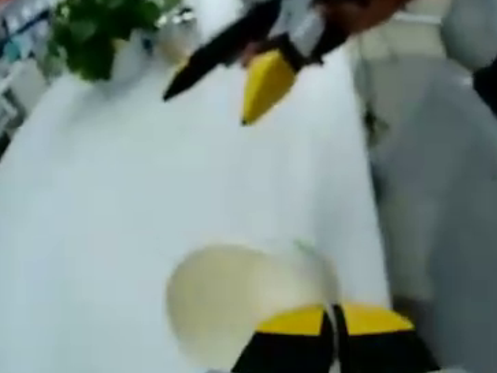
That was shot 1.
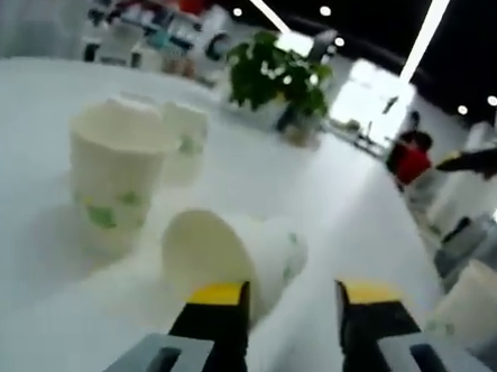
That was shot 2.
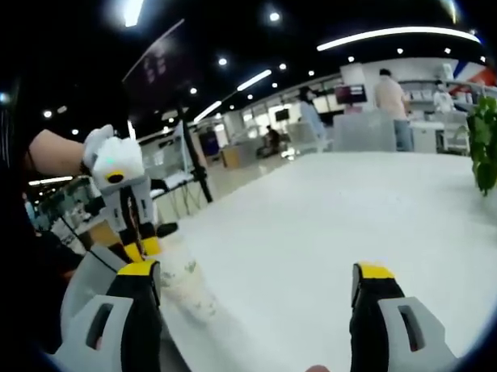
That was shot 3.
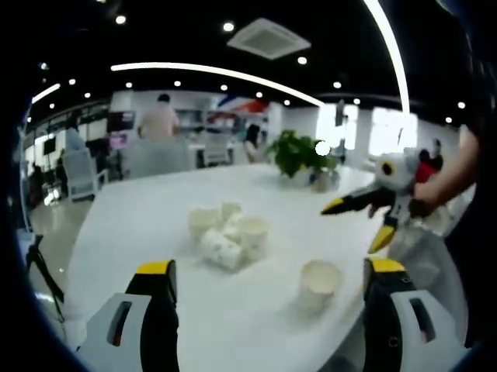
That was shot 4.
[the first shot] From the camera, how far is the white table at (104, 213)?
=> Roughly 44.1 cm
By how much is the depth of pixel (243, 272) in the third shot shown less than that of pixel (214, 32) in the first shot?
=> 46.2 cm
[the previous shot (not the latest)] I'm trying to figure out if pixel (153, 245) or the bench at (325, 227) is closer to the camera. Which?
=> Pixel (153, 245)
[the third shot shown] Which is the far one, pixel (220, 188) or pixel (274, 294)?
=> Pixel (220, 188)
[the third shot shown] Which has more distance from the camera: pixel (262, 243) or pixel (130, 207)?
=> Pixel (262, 243)
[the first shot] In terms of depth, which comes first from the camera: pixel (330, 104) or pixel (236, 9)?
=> Pixel (330, 104)
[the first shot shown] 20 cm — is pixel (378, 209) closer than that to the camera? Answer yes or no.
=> No
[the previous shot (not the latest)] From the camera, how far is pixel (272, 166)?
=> Roughly 443.4 cm
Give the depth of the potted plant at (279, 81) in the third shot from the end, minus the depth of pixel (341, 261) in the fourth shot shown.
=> 29.8 cm
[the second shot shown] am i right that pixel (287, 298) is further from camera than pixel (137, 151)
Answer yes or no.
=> Yes
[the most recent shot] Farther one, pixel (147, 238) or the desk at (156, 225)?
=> The desk at (156, 225)
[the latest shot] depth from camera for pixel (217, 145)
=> Roughly 297.5 cm
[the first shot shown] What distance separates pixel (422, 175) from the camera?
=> Roughly 25.8 cm
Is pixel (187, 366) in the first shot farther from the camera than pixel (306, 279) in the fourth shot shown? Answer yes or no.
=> Yes
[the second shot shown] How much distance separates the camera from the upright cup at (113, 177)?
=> Roughly 11.3 cm
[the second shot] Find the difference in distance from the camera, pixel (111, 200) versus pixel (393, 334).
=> Roughly 5.8 cm
